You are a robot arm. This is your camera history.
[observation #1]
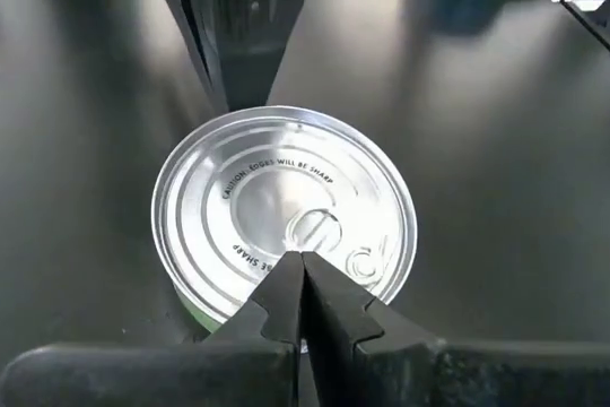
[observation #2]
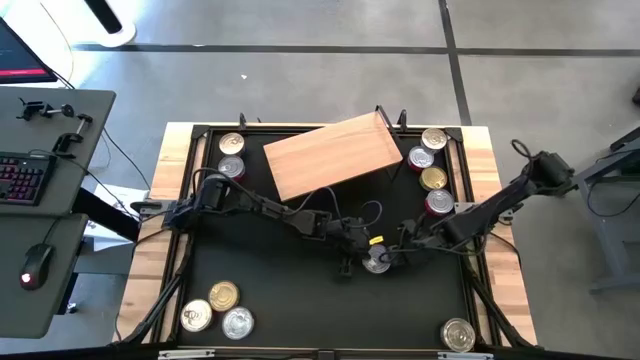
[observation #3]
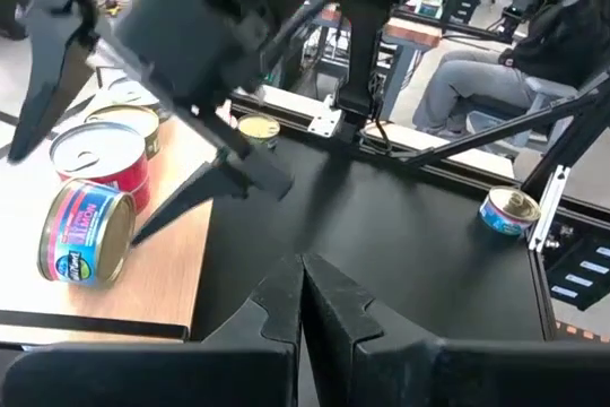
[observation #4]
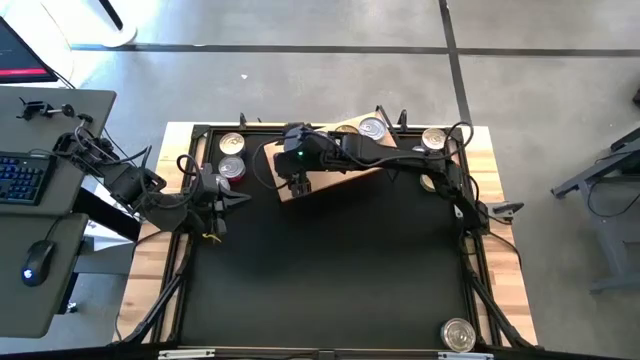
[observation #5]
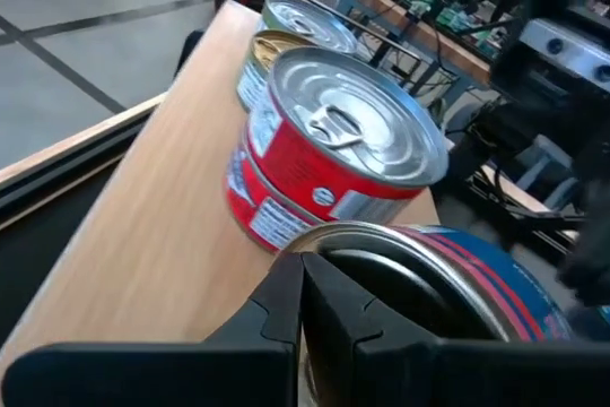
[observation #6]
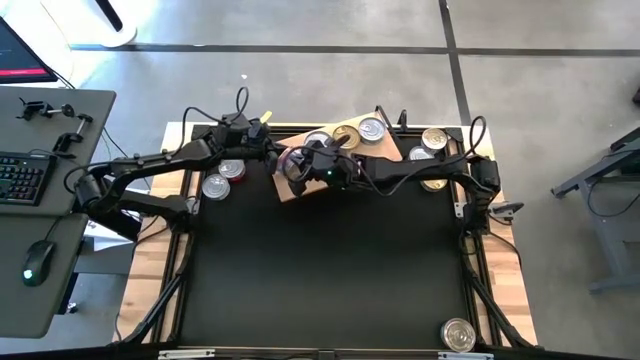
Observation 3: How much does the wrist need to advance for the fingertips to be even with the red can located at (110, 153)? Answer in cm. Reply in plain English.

24.5 cm along the approach axis.

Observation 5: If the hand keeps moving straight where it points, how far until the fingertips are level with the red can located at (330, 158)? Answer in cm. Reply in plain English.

I'd say 3.4 cm.

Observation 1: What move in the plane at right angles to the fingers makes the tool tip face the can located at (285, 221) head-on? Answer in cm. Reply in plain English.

Just 0.6 cm to the left and 1.3 cm up.

